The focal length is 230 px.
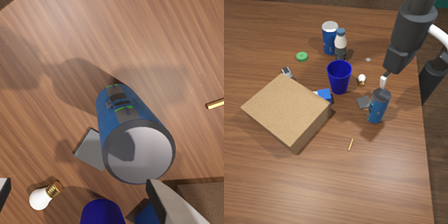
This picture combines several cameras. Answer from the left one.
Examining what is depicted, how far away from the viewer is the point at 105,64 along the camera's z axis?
0.904 feet

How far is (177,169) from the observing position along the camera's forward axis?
1.088 ft

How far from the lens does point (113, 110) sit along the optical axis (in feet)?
0.64

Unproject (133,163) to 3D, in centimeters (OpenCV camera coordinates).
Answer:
(1.5, 3.7, 16.7)

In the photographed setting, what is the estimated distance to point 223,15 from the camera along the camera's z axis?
274mm

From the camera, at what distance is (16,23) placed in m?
0.25

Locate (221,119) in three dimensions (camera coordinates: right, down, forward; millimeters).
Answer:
(138, 10, 314)

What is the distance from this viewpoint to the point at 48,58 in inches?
10.46

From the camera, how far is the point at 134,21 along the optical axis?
0.26 meters

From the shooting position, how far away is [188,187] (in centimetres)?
33.3

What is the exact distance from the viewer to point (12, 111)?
28.1 cm

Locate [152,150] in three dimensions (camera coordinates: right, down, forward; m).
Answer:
(0.027, 0.027, 0.165)
